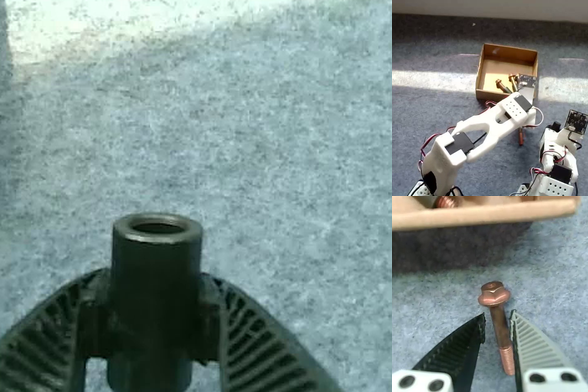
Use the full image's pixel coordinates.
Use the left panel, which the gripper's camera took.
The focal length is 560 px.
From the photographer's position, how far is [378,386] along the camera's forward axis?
15.6 centimetres

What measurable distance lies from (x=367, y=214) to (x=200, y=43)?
8.1 cm

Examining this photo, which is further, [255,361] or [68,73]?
[68,73]

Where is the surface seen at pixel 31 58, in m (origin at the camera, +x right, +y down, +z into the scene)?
(-0.057, -0.048, 0.192)

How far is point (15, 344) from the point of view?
95 mm

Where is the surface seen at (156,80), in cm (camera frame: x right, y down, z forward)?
(-1.3, -4.0, 19.0)

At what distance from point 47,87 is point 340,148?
10.0cm

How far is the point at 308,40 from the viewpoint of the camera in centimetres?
19.6

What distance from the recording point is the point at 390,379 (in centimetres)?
15.7

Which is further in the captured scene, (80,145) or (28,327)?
(80,145)

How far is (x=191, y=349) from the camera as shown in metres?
0.116

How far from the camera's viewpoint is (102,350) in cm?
11.4

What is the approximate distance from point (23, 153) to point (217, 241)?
0.069m

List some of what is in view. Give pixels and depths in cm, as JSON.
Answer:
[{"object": "black sleeve", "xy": [159, 256], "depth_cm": 10.7}]

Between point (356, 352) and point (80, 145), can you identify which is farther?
point (80, 145)

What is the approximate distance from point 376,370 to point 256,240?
49mm

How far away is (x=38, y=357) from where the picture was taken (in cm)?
9.4

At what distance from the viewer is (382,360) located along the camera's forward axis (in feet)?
0.519
